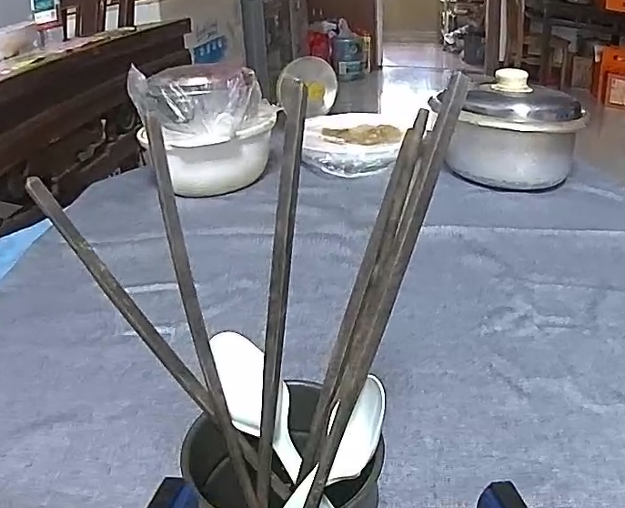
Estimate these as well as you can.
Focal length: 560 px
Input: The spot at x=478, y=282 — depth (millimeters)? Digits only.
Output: 499
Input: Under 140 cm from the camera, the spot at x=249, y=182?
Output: Yep.
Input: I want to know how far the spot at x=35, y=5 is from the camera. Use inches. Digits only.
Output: 40
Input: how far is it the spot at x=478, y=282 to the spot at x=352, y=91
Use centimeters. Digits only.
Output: 364
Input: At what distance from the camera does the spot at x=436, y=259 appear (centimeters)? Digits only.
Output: 54
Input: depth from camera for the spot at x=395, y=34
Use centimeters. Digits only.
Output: 505
